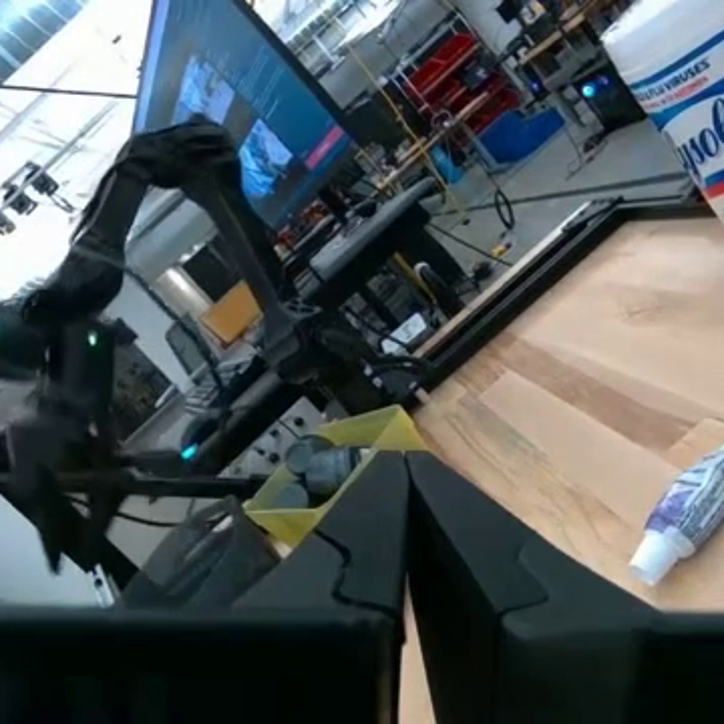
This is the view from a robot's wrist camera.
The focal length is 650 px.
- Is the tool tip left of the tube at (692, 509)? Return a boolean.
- true
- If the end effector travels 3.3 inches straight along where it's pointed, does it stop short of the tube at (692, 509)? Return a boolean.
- true
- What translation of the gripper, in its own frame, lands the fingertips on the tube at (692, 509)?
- 6.4 inches right / 4.9 inches down / 7.1 inches forward
